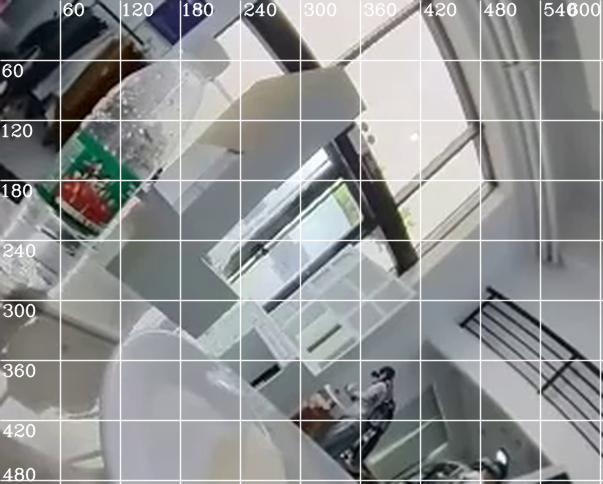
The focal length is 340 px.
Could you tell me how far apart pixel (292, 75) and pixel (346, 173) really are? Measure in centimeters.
196 cm.
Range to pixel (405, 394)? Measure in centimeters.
537 cm.
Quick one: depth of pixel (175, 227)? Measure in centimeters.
158 cm.
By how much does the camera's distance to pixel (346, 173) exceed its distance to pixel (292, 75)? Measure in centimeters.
188 cm.
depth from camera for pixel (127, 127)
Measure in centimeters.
22 cm.
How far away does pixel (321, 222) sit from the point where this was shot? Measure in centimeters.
409 cm.
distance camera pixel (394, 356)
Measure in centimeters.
486 cm.
